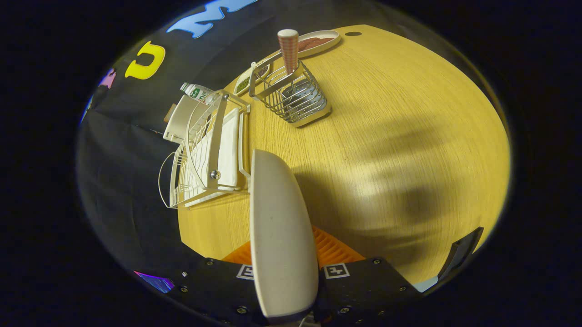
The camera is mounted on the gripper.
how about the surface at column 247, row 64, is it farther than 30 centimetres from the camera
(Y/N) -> Y
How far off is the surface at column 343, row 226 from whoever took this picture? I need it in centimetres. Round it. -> The depth is 16 centimetres.
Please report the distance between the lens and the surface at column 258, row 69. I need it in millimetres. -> 172 millimetres from the camera.
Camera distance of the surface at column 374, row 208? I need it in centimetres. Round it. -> Its depth is about 14 centimetres.
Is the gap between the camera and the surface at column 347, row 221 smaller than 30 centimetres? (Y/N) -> Y
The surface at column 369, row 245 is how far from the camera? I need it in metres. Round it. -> Somewhere near 0.13 metres.
